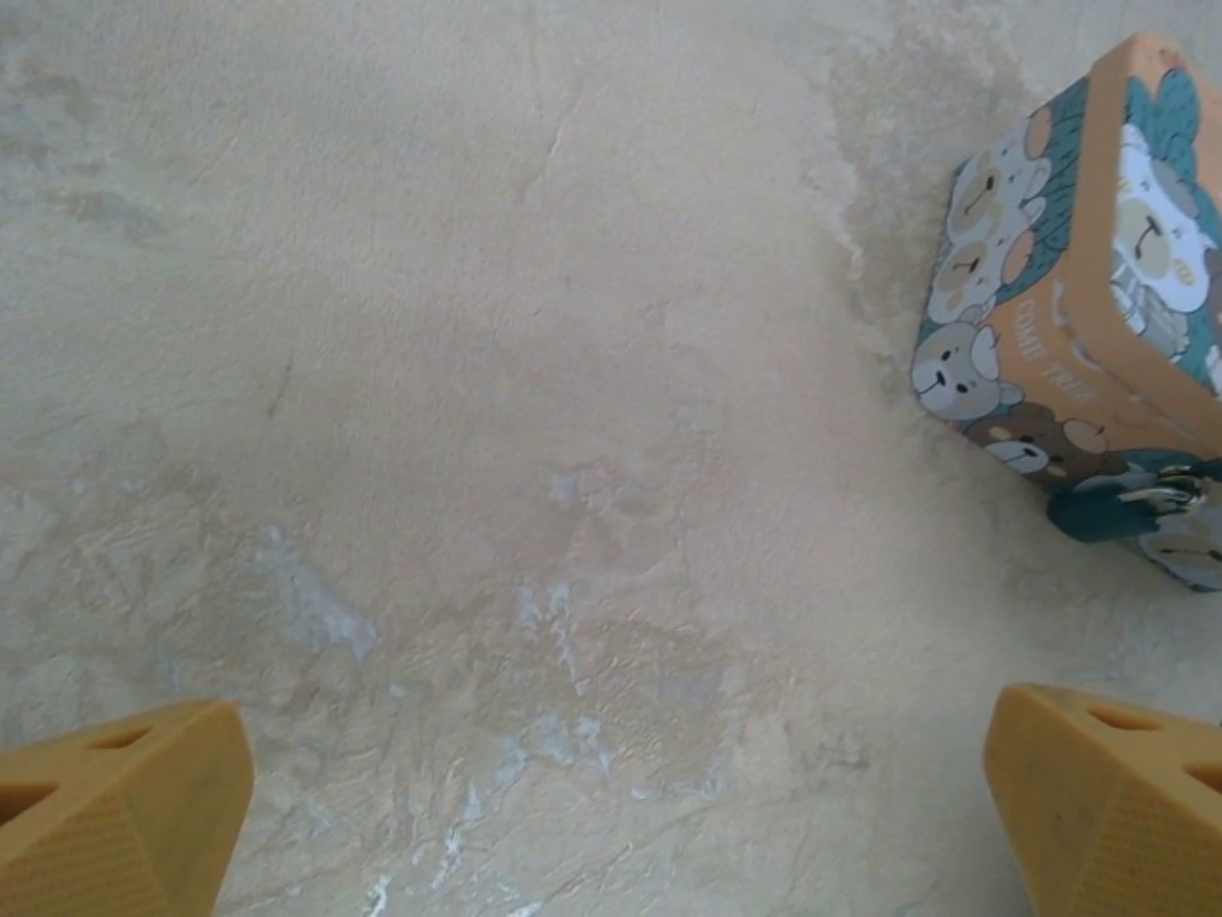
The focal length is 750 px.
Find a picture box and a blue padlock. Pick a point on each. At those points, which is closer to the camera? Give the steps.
Picture box: pixel (1070, 287), depth ≈ 20.9 cm
Blue padlock: pixel (1131, 501), depth ≈ 25.1 cm
Comparison: 20.9 < 25.1
Answer: picture box
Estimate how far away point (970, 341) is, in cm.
24.2
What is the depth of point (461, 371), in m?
0.193
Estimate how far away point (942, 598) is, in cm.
24.2
